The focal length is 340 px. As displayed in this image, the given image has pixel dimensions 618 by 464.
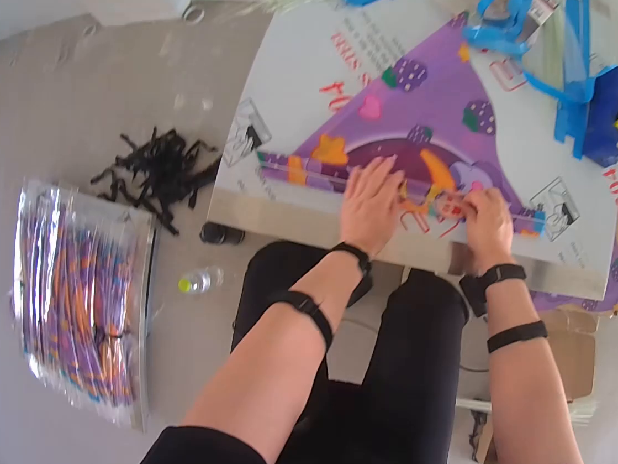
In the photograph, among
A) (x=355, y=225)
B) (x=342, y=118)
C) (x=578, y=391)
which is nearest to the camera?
(x=355, y=225)

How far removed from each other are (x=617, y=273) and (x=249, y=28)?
1.532 metres

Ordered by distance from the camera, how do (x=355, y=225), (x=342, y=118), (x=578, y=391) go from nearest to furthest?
(x=355, y=225)
(x=342, y=118)
(x=578, y=391)

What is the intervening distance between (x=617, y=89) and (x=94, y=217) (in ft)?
4.530

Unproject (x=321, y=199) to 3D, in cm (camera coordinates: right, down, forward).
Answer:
(2.0, -5.3, 54.5)

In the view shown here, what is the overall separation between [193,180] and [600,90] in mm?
1118

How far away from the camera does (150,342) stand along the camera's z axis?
1.008 m

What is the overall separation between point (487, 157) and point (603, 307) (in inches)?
29.92

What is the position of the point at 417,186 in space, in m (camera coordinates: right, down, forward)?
(0.175, -0.075, 0.530)

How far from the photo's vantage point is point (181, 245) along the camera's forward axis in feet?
3.381

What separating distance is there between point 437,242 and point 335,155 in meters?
0.241

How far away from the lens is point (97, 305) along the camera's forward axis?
2.947 feet

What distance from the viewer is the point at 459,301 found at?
1.618 ft

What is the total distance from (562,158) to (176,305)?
1.107 meters

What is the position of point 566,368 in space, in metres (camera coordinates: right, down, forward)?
(0.827, 0.480, 0.824)

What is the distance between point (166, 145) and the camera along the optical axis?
988 millimetres

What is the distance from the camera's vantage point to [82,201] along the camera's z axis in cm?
92.0

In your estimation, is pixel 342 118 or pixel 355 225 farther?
pixel 342 118

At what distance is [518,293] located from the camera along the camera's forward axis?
0.391m

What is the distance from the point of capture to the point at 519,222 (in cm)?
51.1

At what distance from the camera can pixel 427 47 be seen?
523 millimetres

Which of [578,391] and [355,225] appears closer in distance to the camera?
[355,225]
